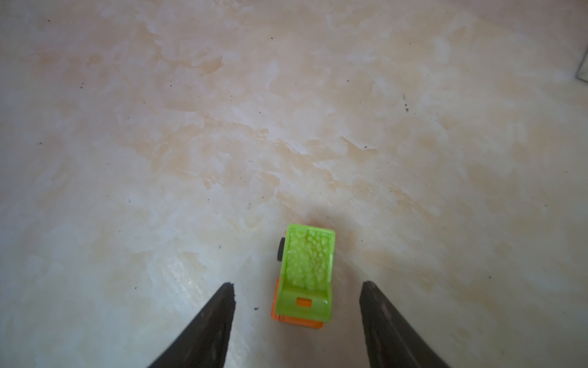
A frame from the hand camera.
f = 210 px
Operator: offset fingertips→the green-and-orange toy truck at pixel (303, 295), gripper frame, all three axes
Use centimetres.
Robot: right: 0.4, down: 0.1 and back: 0.1
